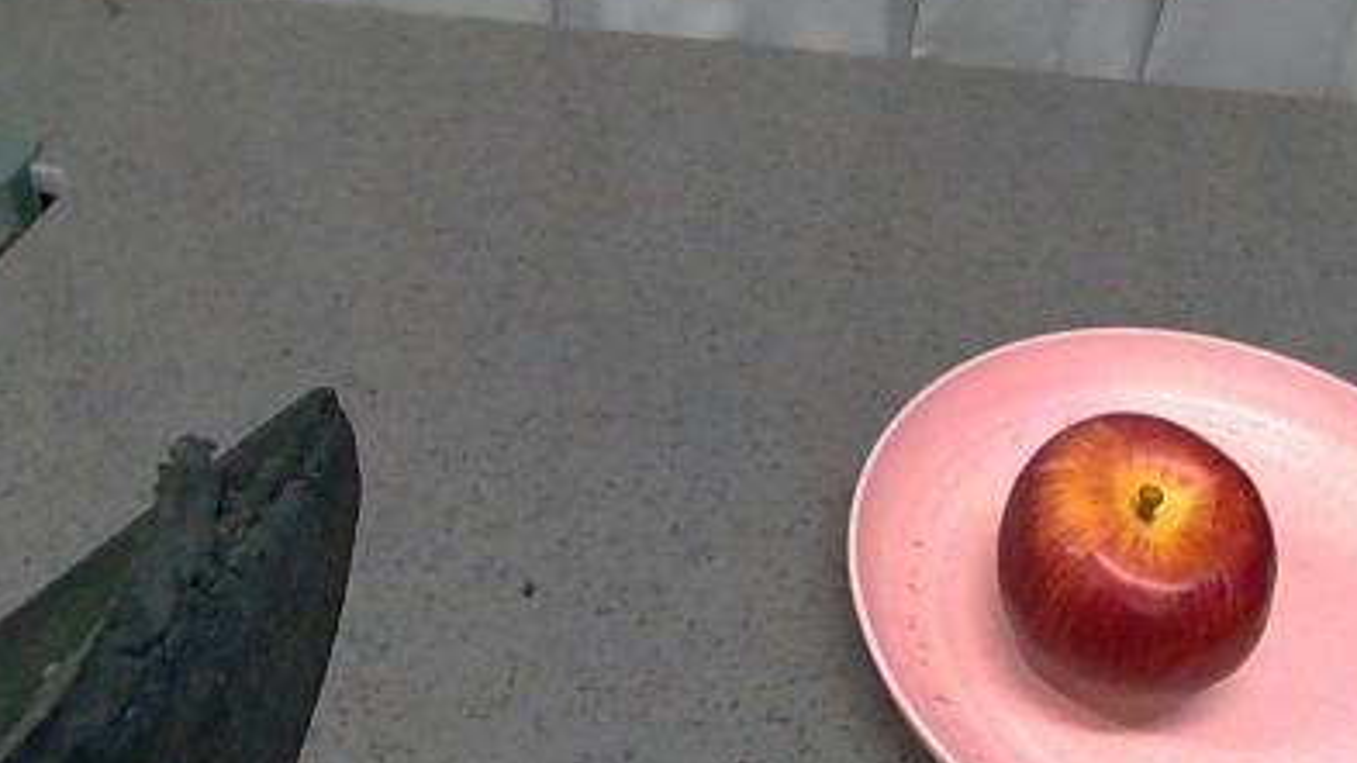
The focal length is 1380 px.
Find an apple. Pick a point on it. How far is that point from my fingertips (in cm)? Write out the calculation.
Where the fingertips would meet: at (932, 441), depth: about 10.2 cm
Apple: at (1134, 557), depth: about 37.6 cm
Ahead = object depth - fingertip depth = 37.6 - 10.2 = 27.4 cm
Right of the fingertips: about 8.3 cm
Down from the fingertips: about 8.2 cm
Straight-line distance = sqrt(ahead^2 + right^2 + down^2) = sqrt(27.4^2 + 8.3^2 + 8.2^2) = 29.8 cm
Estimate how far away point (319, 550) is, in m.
0.091
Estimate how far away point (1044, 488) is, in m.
0.394
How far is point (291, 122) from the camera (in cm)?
67.0
